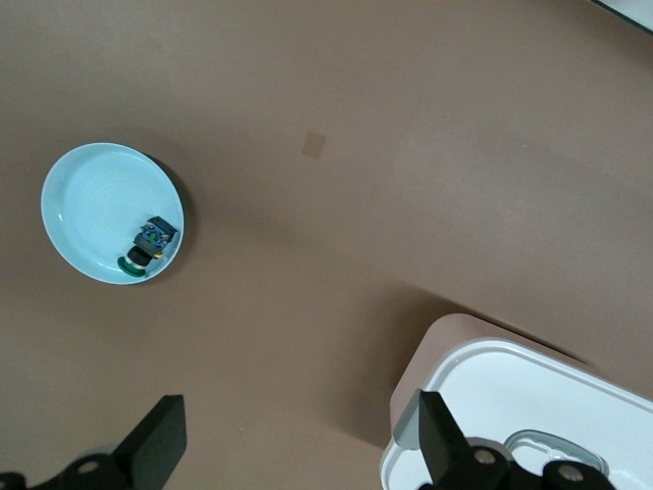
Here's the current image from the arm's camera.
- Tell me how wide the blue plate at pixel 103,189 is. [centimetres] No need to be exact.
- 19 centimetres.
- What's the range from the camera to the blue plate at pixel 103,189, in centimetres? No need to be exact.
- 51 centimetres.
